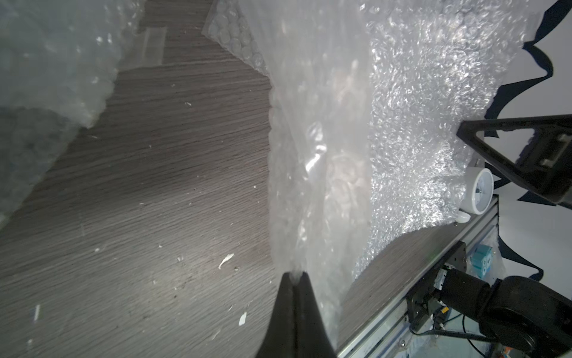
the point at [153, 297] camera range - 14.9 centimeters
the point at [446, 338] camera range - 41.5 centimeters
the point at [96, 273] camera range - 13.2 centimeters
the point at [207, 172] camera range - 16.1 centimeters
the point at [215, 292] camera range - 17.2 centimeters
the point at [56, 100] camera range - 8.1 centimeters
